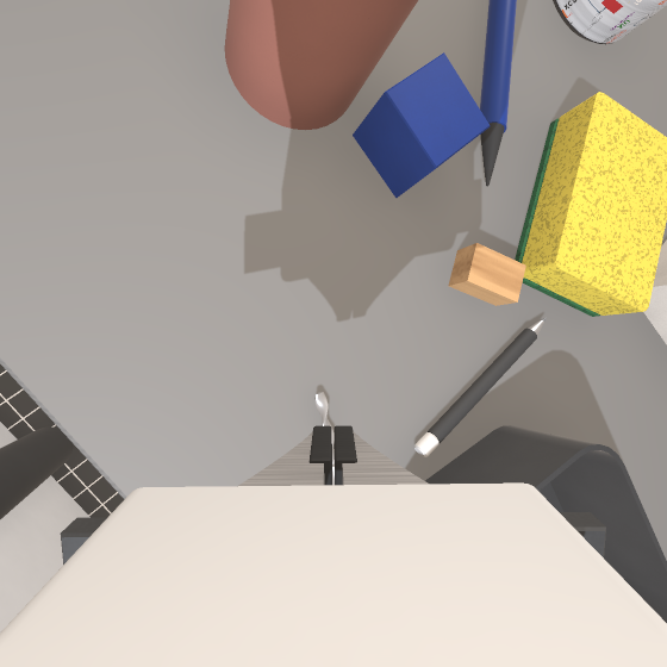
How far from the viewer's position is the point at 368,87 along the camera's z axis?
0.228 metres

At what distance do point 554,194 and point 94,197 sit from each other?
234 mm

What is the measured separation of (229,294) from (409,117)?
0.113 m

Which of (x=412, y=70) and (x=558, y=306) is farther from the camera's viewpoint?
(x=558, y=306)

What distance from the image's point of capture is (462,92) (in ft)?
0.654

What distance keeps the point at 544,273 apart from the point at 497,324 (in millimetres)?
37

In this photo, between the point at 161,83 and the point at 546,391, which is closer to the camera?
the point at 161,83

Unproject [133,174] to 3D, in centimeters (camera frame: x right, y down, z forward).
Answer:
(-8.8, -7.0, 18.8)

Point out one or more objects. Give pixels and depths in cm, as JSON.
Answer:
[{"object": "block", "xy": [487, 275], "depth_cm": 22.6}, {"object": "sponge", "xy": [597, 210], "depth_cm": 23.0}, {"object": "pen", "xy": [477, 390], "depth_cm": 23.1}, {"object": "cube", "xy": [419, 125], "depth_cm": 19.1}, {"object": "marker", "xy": [497, 78], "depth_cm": 23.9}]

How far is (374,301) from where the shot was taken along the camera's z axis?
0.731ft

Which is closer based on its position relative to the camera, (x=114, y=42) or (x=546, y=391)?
(x=114, y=42)

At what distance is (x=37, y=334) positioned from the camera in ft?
0.569

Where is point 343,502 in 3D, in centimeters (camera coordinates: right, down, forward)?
(0.2, 2.7, 6.8)

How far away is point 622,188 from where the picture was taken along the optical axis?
0.237m

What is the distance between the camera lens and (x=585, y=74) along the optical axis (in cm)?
28.1

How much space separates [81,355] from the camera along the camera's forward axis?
17.8 cm

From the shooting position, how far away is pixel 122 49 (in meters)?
0.189
